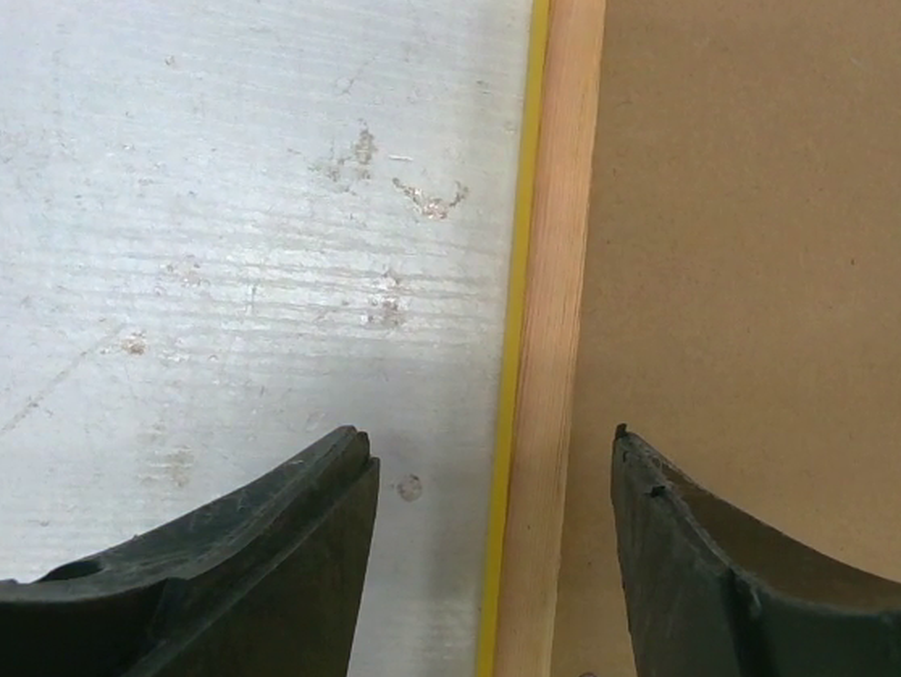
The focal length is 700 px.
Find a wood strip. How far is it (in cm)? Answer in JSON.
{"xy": [538, 372], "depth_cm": 17.5}
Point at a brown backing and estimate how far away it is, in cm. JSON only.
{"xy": [895, 270], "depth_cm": 20.5}
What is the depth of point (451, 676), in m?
0.187
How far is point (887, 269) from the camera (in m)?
0.204
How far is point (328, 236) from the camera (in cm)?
18.0
